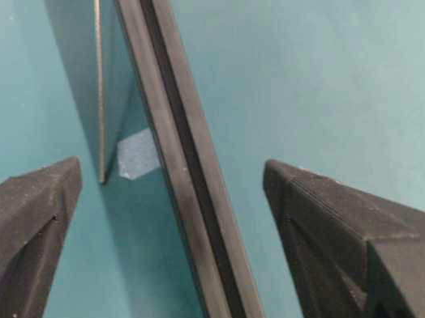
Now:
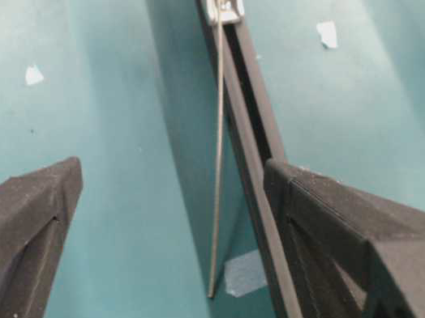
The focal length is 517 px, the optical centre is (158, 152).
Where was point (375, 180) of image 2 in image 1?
[287, 36]
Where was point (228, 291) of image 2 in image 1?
[122, 174]
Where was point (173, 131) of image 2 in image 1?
out of view
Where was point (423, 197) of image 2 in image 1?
[339, 52]
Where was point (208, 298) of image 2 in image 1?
[100, 184]
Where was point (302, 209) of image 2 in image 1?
on the gripper
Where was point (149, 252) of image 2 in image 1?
[30, 139]
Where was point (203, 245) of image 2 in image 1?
[92, 126]
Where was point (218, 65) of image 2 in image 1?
out of view
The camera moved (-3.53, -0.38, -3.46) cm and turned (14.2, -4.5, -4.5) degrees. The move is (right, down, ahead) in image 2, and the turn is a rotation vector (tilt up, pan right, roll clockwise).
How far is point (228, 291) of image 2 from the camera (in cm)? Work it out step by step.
Match in image 1: (122, 174)
Lens distortion: small
With the camera's turn undone = (122, 174) rotated by (-14.2, 4.5, 4.5) degrees = (155, 305)
Shift in x = 155 − 228 = -73 px
Pixels from centre = 155 − 158 = -3 px
Depth = (focal length × move right − pixels from centre × move ahead) / shift = (517 × (-3.53) − (-3) × (-3.46)) / (-73) = (-1825.01 − 10.38) / (-73) = -1835.39 / (-73) = 25.1 cm
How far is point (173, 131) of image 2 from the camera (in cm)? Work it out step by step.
Match in image 1: out of view, so can't triangulate
Depth by eye ≈ 28.7 cm
